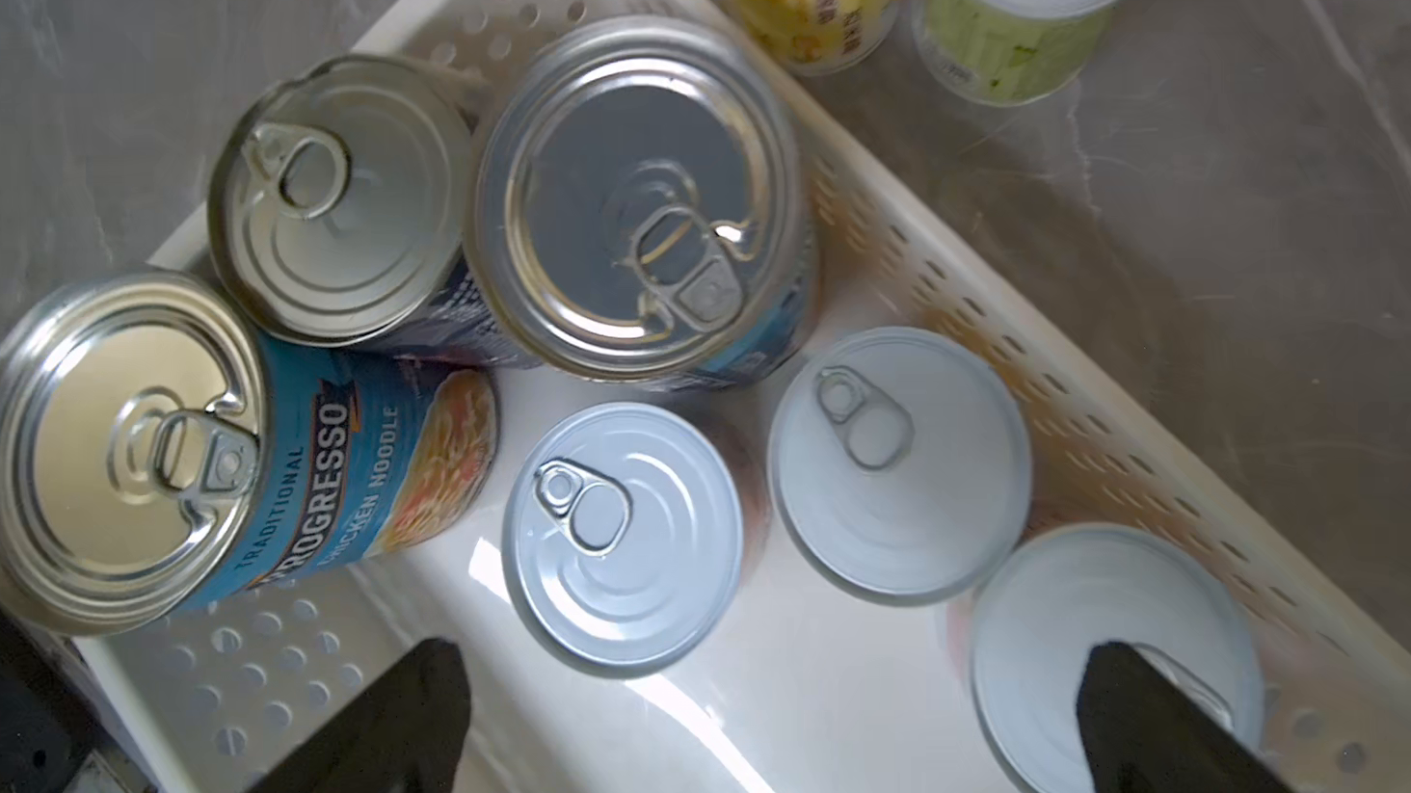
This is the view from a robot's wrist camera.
Q: Depth to the blue-labelled can near (185, 460), please.
A: ~162 mm
Q: How wide does the hand have to open to take the tall silver-topped can near (641, 255)?
A: ~82 mm
Q: How much distance separates the camera from the tall silver-topped can near (641, 255)?
A: ~155 mm
